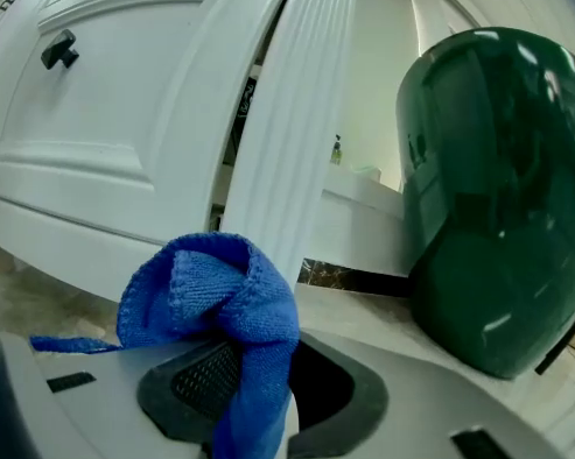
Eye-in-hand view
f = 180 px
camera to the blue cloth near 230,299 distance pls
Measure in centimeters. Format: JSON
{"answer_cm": 7.4}
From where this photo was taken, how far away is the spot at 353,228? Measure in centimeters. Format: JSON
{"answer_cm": 64.3}
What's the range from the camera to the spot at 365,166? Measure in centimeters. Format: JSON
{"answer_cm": 81.0}
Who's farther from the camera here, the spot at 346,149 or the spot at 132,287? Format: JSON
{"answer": "spot at 346,149"}
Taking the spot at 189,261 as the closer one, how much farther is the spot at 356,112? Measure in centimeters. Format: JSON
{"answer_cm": 68.1}
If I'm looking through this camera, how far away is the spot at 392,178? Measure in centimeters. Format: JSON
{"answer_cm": 86.3}
